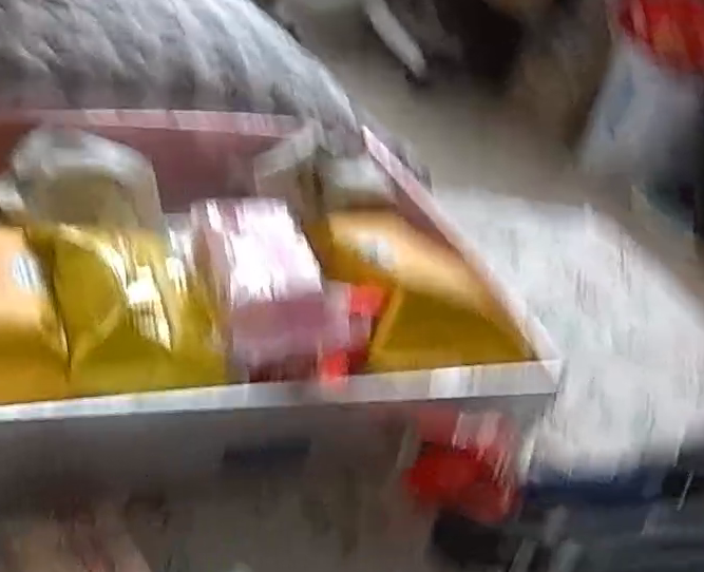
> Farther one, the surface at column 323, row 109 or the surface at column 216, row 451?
the surface at column 323, row 109
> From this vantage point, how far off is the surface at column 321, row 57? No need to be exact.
Approximately 71 inches.
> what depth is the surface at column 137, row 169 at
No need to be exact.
The surface at column 137, row 169 sits about 13 inches away.
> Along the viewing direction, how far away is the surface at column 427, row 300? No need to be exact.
That's 12 inches.
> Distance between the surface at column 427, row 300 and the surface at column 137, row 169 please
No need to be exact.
It comes to 5 inches.
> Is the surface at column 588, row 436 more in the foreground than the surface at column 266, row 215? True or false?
false
